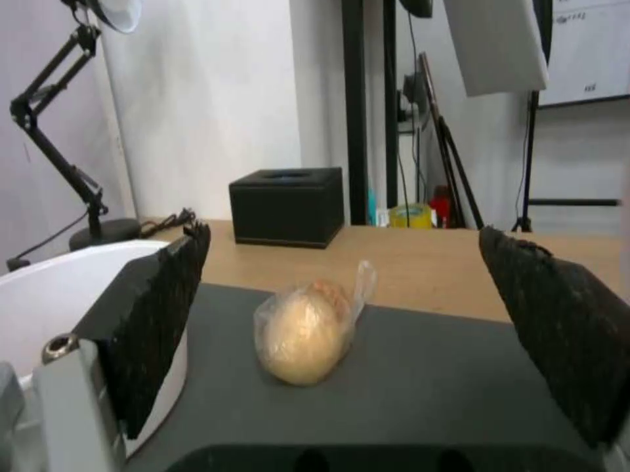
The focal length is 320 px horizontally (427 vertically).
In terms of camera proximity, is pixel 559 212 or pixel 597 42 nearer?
pixel 597 42

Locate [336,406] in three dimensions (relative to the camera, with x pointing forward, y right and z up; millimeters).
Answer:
(284, 18, -116)

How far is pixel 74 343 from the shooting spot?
6.8cm

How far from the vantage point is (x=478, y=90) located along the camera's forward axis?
165.9cm

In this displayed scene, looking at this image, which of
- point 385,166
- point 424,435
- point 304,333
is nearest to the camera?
point 424,435

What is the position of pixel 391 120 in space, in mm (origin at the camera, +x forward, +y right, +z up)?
(1249, 293, 334)

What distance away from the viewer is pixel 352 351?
0.342 m

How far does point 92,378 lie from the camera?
0.213 ft

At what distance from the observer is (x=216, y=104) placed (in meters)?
0.757

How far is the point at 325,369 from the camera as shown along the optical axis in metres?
0.307

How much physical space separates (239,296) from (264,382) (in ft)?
0.554

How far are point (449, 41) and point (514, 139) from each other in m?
0.742

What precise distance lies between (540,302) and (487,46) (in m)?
1.713

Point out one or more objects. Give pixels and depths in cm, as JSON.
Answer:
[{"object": "bagged bun", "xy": [305, 333], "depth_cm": 30.6}]

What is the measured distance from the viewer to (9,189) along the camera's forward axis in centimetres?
96.2

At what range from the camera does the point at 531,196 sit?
244.6 centimetres

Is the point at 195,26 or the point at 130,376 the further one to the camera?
the point at 195,26

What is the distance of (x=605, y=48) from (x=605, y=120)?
37.6 centimetres
